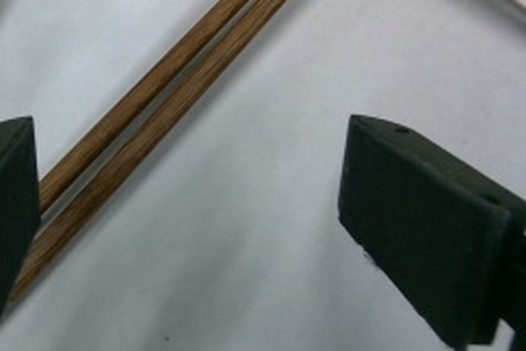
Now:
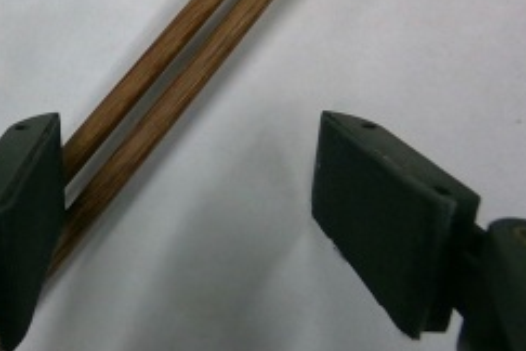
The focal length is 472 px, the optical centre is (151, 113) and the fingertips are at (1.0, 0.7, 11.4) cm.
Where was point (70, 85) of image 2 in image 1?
[85, 89]
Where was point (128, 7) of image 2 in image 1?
[140, 25]
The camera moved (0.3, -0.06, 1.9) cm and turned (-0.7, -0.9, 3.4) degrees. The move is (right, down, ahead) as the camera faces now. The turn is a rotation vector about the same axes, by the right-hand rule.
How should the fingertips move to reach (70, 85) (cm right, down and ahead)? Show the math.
Same point in image 1: (85, 89)
Lens distortion: small
Corrected for the turn = (85, 89) rotated by (0.7, 0.9, -3.4) degrees = (91, 87)
Disparity in x = 91 - 70 = 21 px
Pixels from centre = 91 - 151 = -60 px
Depth = (focal length * move right - pixels from centre * move ahead) / disparity = (472 * 0.3 - (-60) * 1.9) / 21 = (141.6 - (-114)) / 21 = 255.6 / 21 = 12.2 cm
Right of the camera = (x - centre x) * depth / focal length = (70 - 151) * 12.2 / 472 = -2.1 cm
Down from the camera = (y - centre y) * depth / focal length = (85 - 113) * 12.2 / 472 = -0.7 cm
Offset = (right, down, depth) - fingertips = (-2.1, -0.7, 12.2) - (1.0, 0.7, 11.4) = (-3.1, -1.4, 0.8) cm
If I closed now, would that point be between the fingertips? maybe
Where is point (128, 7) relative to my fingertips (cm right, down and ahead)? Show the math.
Same point in image 1: (140, 25)
Lens distortion: small
Corrected for the turn = (140, 25) rotated by (0.7, 0.9, -3.4) degrees = (142, 20)
Disparity in x = 142 - 128 = 14 px
Pixels from centre = 142 - 151 = -9 px
Depth = (focal length * move right - pixels from centre * move ahead) / disparity = (472 * 0.3 - (-9) * 1.9) / 14 = (141.6 - (-17.1)) / 14 = 158.7 / 14 = 11.3 cm
Right of the camera = (x - centre x) * depth / focal length = (128 - 151) * 11.3 / 472 = -0.6 cm
Down from the camera = (y - centre y) * depth / focal length = (7 - 113) * 11.3 / 472 = -2.5 cm
Offset = (right, down, depth) - fingertips = (-0.6, -2.5, 11.3) - (1.0, 0.7, 11.4) = (-1.6, -3.2, -0.1) cm
If I closed now, would that point be between the fingertips? no
